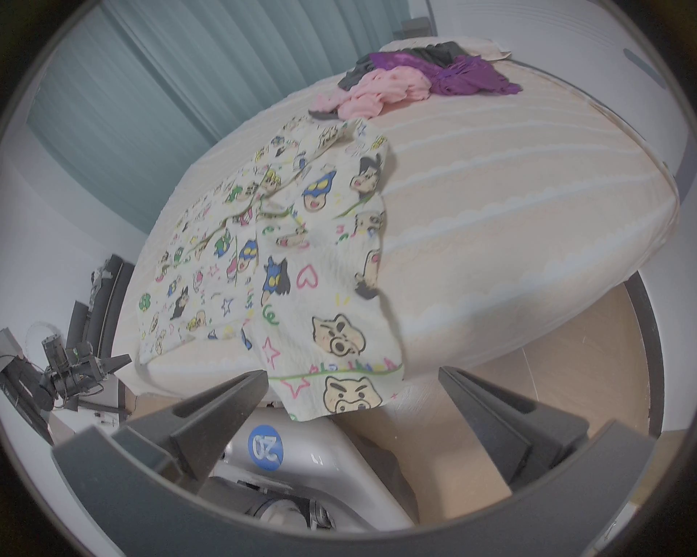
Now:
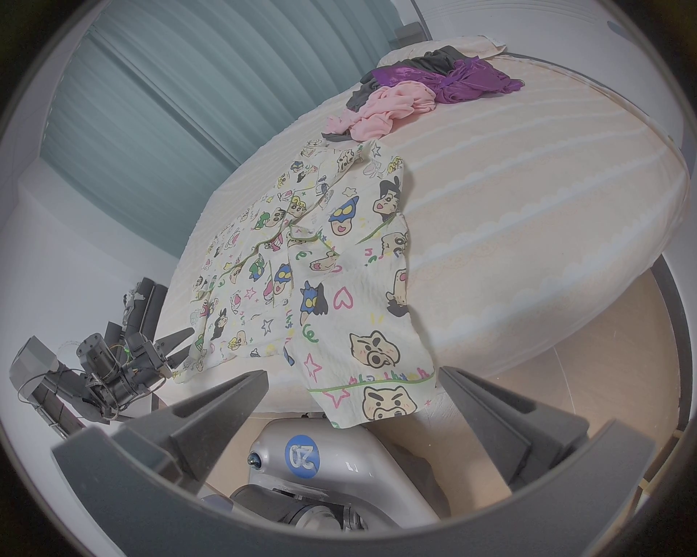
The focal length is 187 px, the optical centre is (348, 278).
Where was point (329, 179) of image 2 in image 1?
[308, 155]
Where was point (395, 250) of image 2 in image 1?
[369, 229]
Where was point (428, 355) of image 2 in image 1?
[396, 344]
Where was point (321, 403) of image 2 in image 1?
[279, 393]
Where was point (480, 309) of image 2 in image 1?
[456, 298]
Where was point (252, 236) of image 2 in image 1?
[221, 210]
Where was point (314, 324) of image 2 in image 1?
[275, 304]
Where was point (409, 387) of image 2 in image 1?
[374, 378]
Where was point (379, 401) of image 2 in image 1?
[342, 393]
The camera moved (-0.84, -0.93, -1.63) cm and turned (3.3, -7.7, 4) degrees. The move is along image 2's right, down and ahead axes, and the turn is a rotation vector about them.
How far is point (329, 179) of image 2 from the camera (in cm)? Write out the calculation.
Match in image 1: (308, 155)
Lens distortion: too large to triangulate
Depth by eye ≈ 31.4 cm
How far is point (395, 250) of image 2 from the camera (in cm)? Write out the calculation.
Match in image 1: (369, 229)
Lens distortion: small
Without the rotation = (369, 229) rotated by (-3.3, 7.7, -4) degrees = (391, 237)
Disparity in y = 237 − 250 = -13 px
Pixels from centre = 237 − 278 = -41 px
Depth = (focal length × move down − pixels from centre × move ahead) / disparity = (187 × (-0.93) − (-41) × (-1.63)) / (-13) = (-173.91 − 66.83) / (-13) = -240.74 / (-13) = 18.5 cm
